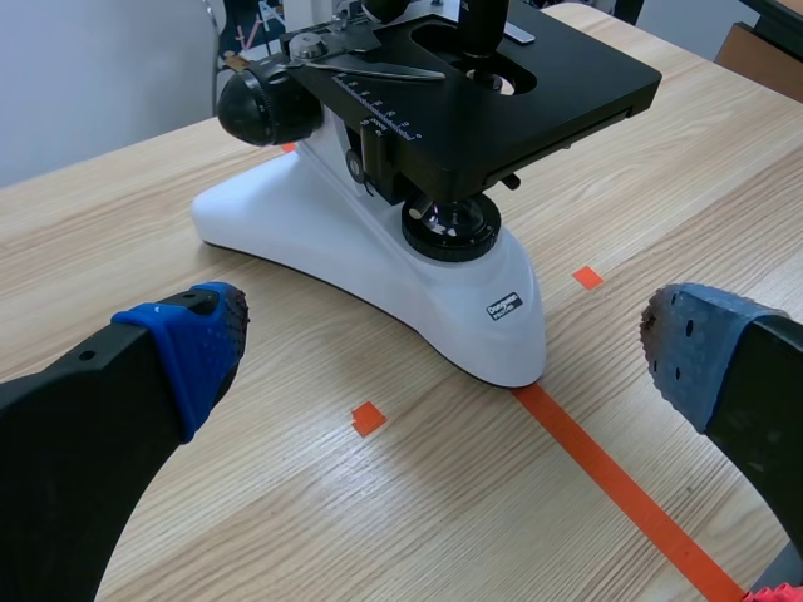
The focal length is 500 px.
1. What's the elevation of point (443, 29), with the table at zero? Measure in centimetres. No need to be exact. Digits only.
18
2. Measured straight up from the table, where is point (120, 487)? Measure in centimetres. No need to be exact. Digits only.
22
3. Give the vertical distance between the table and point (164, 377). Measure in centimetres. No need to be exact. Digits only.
22
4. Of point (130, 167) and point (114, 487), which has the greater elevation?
point (114, 487)
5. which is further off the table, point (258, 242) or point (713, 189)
point (258, 242)
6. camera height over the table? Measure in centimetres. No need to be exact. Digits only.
30
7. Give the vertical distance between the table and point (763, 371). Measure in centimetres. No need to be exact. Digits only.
23
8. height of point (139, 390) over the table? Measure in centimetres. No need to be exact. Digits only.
23
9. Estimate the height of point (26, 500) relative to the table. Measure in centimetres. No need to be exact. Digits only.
24
